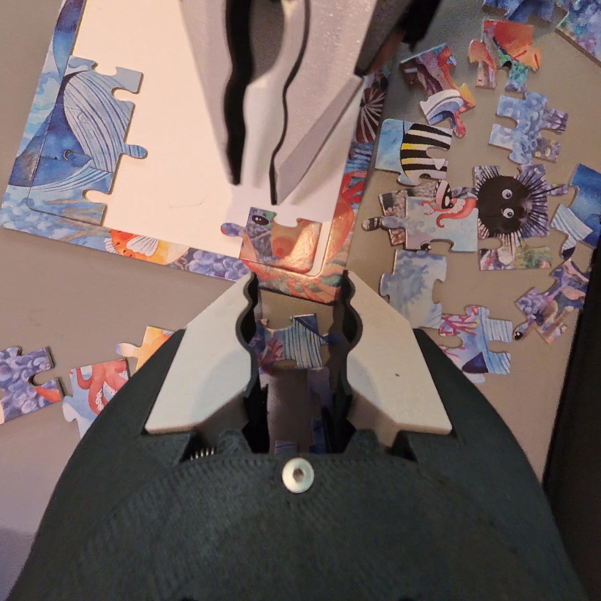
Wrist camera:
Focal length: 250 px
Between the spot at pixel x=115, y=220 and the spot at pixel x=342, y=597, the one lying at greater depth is the spot at pixel x=115, y=220.
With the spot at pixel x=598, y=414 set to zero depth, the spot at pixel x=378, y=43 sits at -6.9 cm.
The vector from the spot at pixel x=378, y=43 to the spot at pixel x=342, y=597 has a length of 12.9 cm.
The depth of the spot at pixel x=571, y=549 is 14.3 cm.
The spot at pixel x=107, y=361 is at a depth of 15.5 cm.
